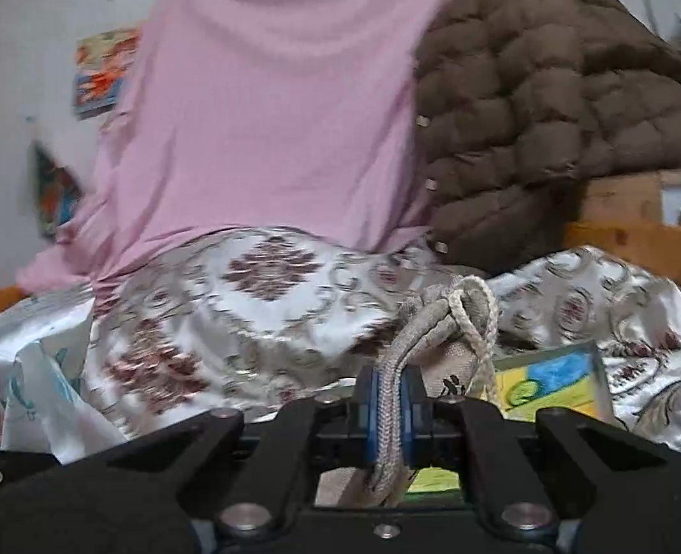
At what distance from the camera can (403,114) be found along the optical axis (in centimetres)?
124.4

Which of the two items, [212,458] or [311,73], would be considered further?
[311,73]

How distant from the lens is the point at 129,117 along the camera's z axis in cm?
125.7

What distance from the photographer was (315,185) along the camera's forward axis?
1236mm

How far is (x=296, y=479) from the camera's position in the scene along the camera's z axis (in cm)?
7.1

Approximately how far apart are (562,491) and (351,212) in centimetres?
119.2

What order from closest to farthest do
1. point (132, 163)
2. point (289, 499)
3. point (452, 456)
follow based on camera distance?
point (289, 499) → point (452, 456) → point (132, 163)

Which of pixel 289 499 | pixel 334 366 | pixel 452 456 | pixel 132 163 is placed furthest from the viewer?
pixel 132 163

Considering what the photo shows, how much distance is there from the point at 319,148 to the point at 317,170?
0.06 metres

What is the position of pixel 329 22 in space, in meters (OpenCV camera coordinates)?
(-0.049, -0.733, 1.242)

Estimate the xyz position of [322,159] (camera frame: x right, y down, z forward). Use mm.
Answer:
(-52, -308, 1238)

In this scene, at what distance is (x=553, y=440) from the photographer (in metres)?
0.08

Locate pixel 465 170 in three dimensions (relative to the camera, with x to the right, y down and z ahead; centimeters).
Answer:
(24.4, -21.5, 91.3)

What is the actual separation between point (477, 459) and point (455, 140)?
92.7 centimetres

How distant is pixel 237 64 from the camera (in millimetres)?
1240

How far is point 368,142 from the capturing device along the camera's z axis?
4.084 ft

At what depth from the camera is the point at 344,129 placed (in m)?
1.24

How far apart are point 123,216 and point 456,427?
4.040 ft

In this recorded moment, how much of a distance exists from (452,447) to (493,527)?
40 millimetres

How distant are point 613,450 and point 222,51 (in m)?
1.41

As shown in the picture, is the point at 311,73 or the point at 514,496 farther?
the point at 311,73

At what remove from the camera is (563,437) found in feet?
0.25

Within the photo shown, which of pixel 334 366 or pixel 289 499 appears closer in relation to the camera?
pixel 289 499
